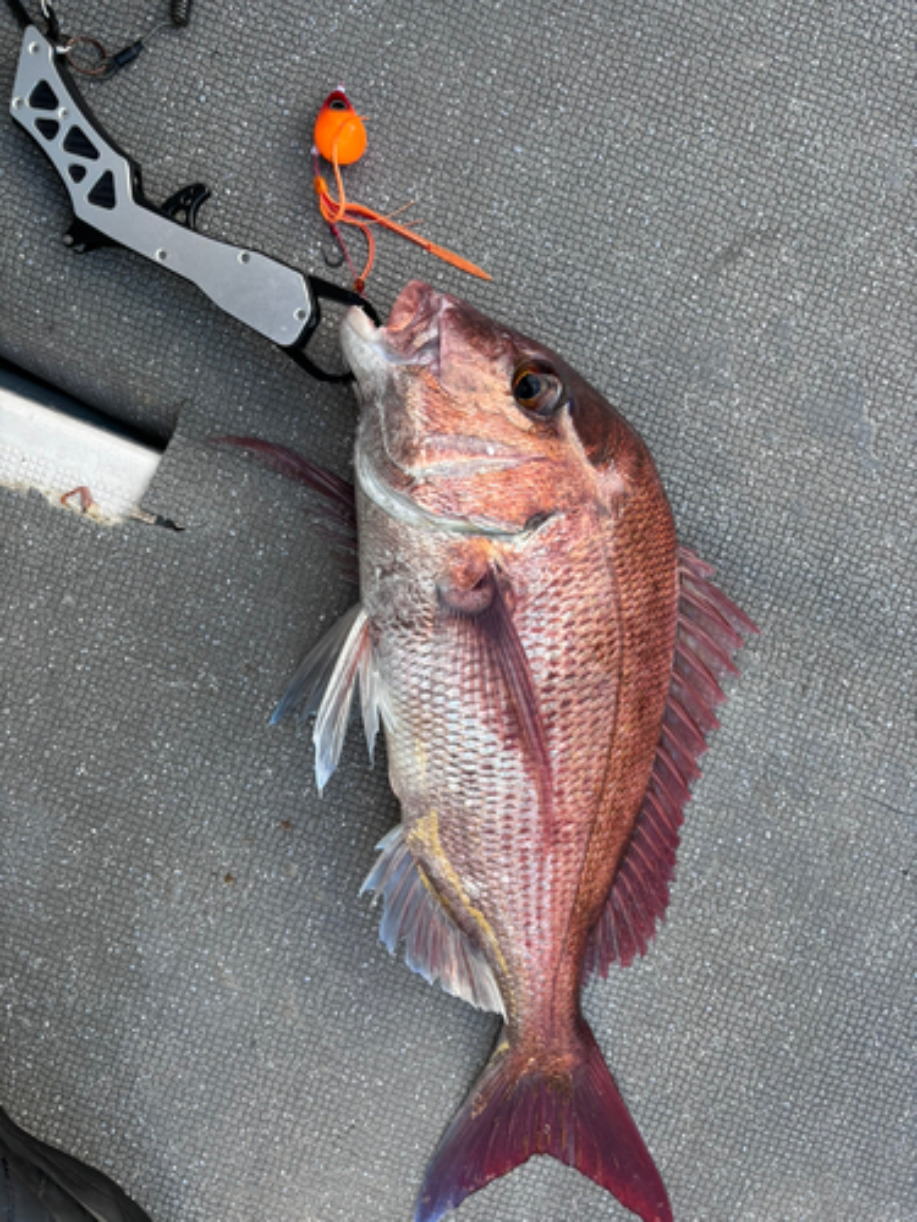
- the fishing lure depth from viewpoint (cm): 62
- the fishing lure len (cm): 10
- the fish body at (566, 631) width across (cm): 13
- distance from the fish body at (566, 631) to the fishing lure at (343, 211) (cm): 23
